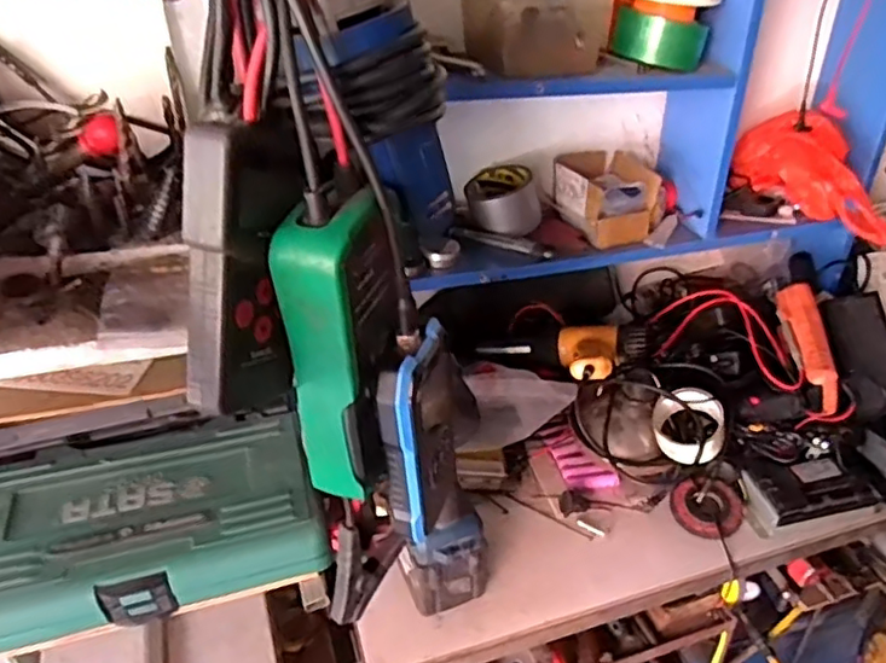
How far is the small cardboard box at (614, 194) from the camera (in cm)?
96.3
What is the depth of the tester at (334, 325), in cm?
41.5
